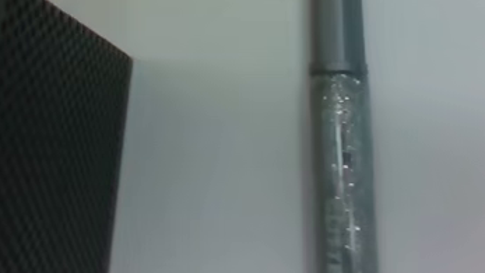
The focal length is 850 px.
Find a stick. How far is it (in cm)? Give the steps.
Position in the image: (343, 142)
Edges: (312, 147), (372, 144)
Apparent size = √((372 - 312)² + (147 - 144)²) = 60 px
Actual size ≈ 1.4 cm
Depth = focal length × actual size / apparent size = 850 × 1.4 / 60 = 19.8 cm
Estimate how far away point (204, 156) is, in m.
0.214
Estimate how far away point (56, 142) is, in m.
0.178
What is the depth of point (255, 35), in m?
0.217
